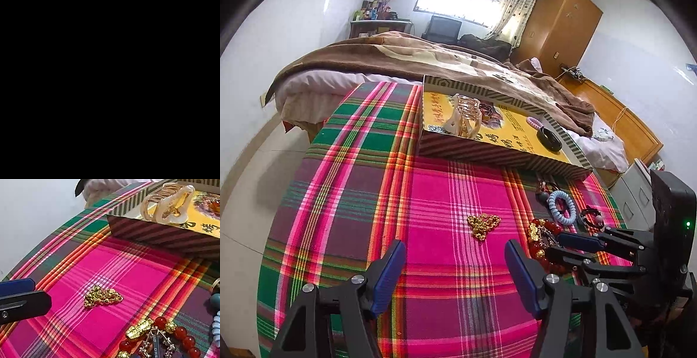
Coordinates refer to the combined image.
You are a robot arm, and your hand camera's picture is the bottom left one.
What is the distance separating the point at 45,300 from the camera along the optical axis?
5.23 inches

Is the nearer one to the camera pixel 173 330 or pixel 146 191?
pixel 173 330

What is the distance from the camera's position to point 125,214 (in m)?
0.263

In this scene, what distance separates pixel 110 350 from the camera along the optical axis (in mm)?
132

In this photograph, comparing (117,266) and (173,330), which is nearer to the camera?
(173,330)

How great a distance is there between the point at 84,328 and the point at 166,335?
72 mm

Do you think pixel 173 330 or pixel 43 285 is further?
pixel 43 285

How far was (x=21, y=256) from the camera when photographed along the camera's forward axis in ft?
4.046

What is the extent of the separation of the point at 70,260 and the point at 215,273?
0.581 feet

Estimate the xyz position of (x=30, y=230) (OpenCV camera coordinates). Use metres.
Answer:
(-0.590, -0.300, 1.227)

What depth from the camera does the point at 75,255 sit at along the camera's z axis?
247 millimetres

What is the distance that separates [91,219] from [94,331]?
8.76 inches

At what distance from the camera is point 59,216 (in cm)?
136.1

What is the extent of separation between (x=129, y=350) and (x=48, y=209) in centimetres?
135.3

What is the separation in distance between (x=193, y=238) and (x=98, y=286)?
0.348ft

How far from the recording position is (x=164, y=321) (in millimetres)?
128

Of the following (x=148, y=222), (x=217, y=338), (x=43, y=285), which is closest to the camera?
(x=217, y=338)

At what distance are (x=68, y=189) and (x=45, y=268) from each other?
1.270 m

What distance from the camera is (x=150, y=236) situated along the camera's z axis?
0.675 ft

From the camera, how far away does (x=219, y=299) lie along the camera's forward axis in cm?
12.4

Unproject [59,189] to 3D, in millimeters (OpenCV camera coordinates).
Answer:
(-412, -609, 1274)

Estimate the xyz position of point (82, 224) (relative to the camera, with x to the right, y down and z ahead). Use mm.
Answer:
(-52, -80, 320)

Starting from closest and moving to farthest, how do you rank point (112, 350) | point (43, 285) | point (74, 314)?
point (112, 350) → point (74, 314) → point (43, 285)
